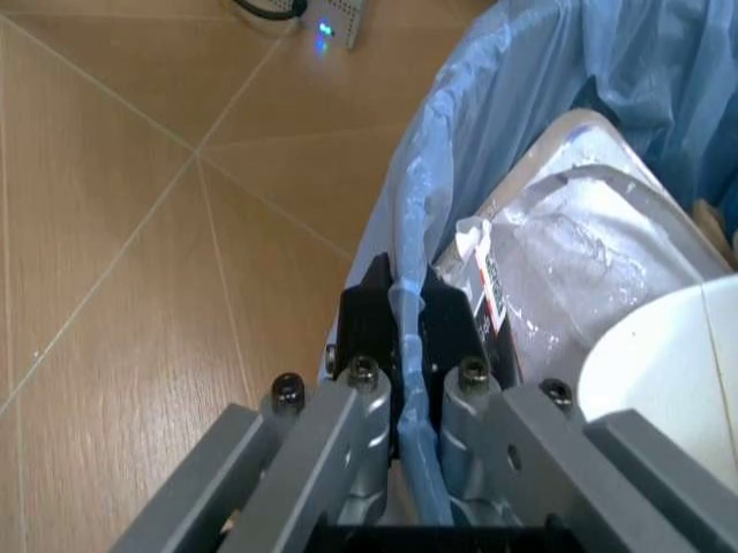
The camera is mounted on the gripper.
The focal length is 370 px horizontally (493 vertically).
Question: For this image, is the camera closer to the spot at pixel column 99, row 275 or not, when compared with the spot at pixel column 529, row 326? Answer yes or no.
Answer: no

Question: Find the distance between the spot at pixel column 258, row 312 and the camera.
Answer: 32.7 centimeters

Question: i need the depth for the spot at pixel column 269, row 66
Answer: 43.0 centimeters

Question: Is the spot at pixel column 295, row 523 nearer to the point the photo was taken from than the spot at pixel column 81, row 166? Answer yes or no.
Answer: yes

